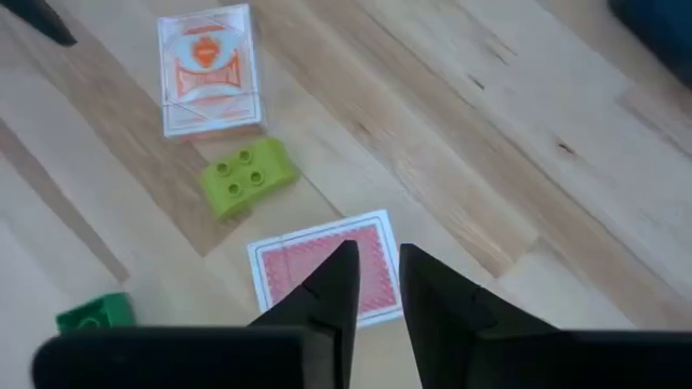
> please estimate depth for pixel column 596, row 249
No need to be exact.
about 23 centimeters
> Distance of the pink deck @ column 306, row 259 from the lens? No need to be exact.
about 22 centimeters
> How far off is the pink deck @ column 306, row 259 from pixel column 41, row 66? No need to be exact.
about 25 centimeters
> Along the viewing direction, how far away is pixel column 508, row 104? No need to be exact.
about 25 centimeters
